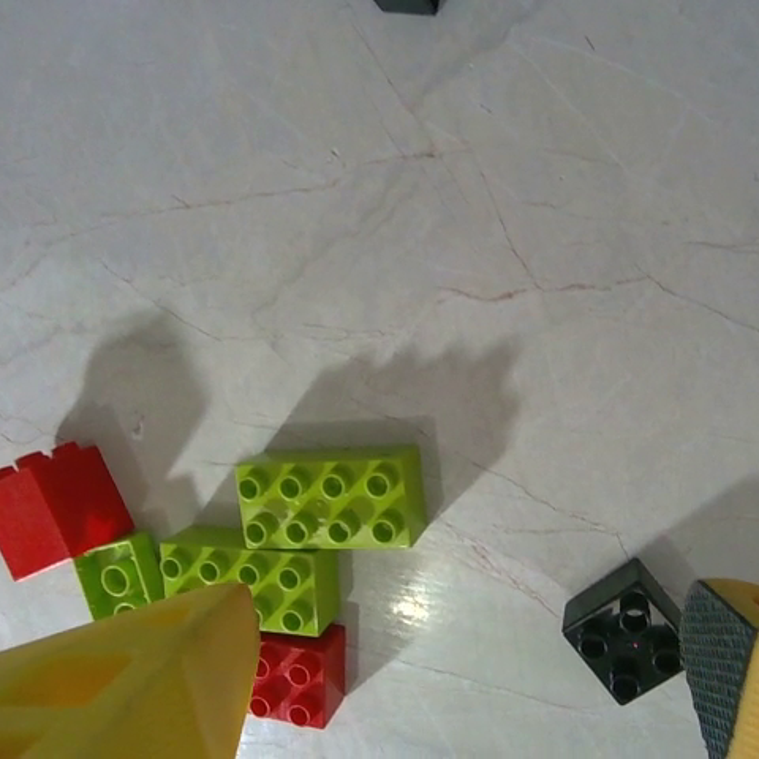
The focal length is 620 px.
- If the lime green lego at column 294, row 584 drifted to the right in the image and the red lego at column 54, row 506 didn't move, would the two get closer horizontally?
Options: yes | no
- no
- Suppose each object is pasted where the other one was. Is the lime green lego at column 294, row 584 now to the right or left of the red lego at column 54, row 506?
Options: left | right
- left
